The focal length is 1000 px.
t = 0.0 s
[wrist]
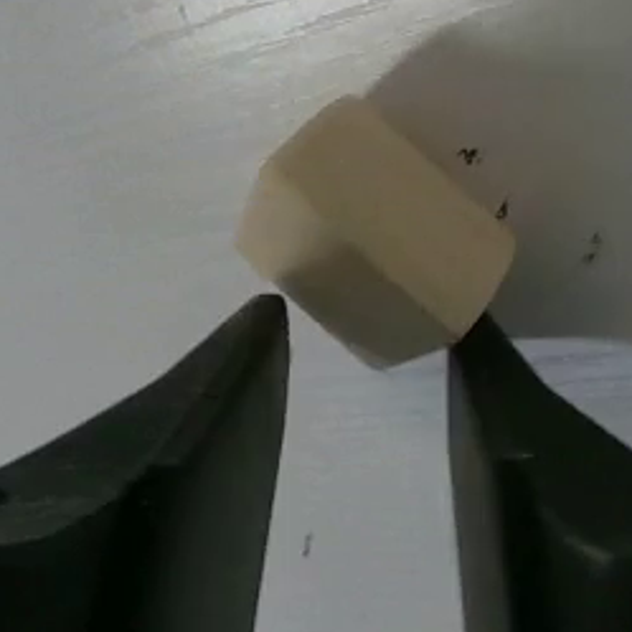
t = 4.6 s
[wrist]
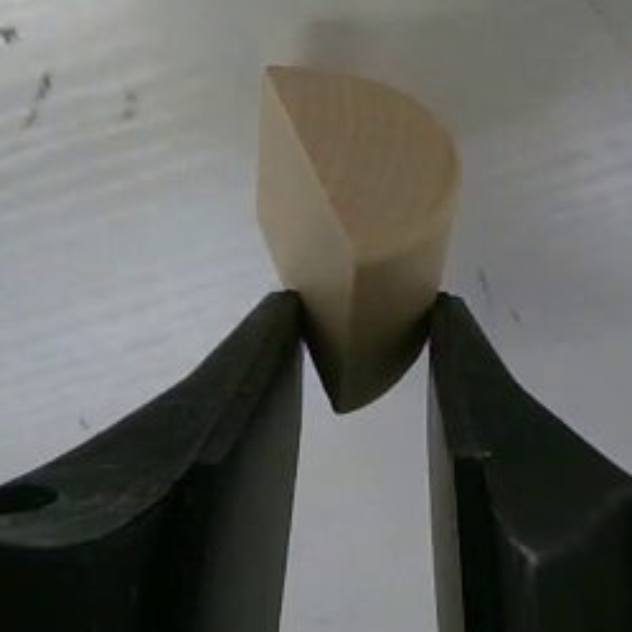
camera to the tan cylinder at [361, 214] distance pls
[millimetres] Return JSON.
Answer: {"result_mm": 132}
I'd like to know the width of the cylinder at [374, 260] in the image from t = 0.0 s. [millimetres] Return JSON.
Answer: {"result_mm": 33}
